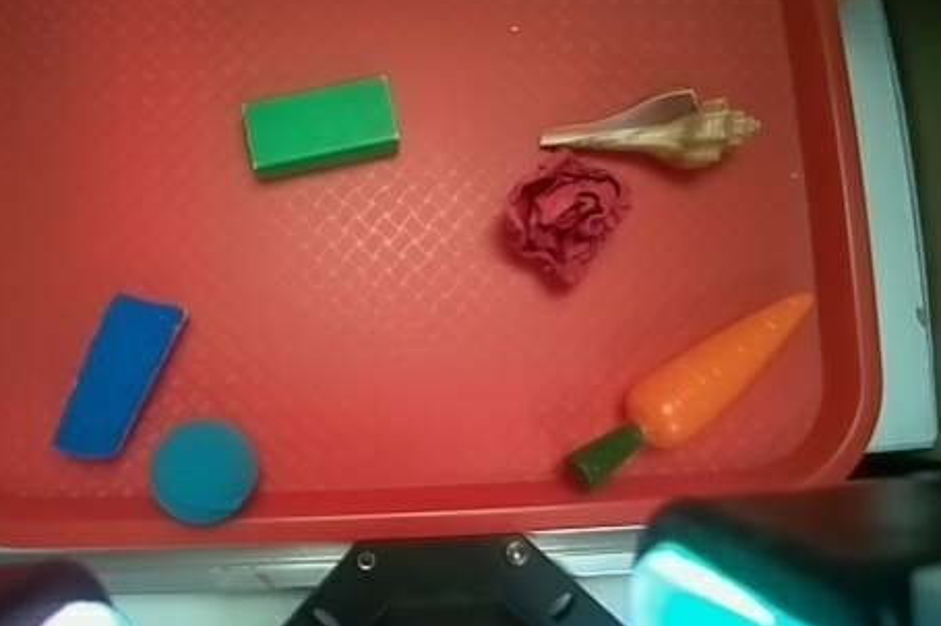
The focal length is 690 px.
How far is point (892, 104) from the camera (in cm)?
30.4
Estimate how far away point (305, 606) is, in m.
0.263
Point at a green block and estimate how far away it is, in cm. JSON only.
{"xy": [317, 127], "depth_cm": 28.2}
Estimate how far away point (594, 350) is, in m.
0.288
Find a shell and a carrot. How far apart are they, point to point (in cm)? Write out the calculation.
Shell: at (656, 127), depth ≈ 28.4 cm
Carrot: at (704, 389), depth ≈ 27.0 cm
Offset across the image ≈ 11.1 cm
Depth offset = 28.4 - 27.0 = 1.4 cm
Total distance = √(offset across the image² + depth offset²) = √(11.1² + 1.4²) = 11.2 cm
